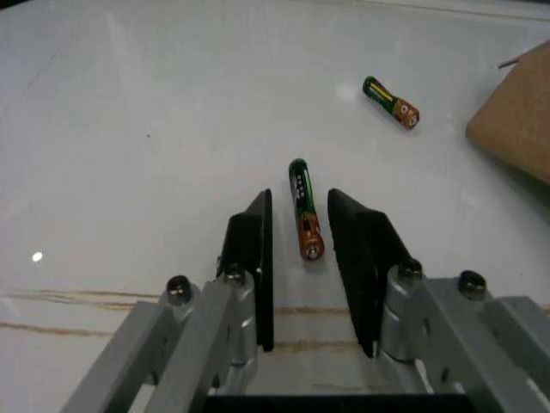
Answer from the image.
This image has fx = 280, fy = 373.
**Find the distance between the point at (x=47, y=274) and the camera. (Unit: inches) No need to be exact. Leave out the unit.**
5

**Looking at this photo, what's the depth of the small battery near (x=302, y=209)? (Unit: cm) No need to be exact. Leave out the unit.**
13

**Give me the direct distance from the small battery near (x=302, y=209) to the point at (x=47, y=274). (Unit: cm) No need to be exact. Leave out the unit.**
11

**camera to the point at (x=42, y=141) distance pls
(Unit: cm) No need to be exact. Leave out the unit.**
17

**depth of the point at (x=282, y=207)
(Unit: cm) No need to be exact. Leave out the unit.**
14

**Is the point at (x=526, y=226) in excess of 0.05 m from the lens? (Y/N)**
Y

